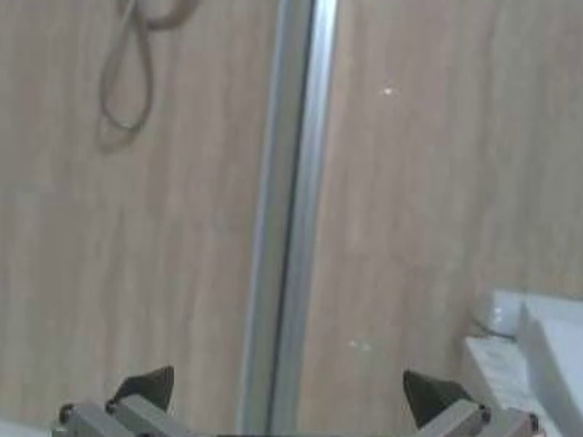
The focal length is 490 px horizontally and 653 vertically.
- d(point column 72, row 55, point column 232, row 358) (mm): 660
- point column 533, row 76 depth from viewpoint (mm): 1108
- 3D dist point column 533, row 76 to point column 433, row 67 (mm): 218
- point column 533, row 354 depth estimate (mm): 818
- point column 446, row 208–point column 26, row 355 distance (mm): 1020
